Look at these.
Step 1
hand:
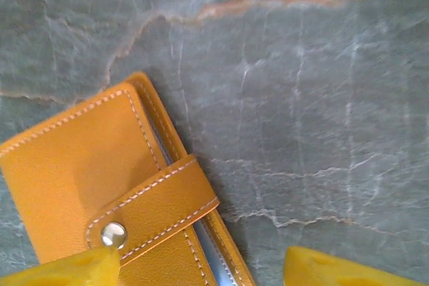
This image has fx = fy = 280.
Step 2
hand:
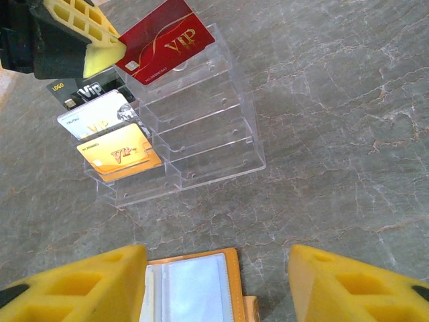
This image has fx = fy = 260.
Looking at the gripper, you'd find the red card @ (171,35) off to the left in this shot.
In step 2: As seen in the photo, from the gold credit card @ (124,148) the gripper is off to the right.
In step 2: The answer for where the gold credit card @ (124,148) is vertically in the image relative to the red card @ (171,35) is down.
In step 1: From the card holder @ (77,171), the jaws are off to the right as seen in the photo.
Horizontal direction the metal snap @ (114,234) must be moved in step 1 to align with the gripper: right.
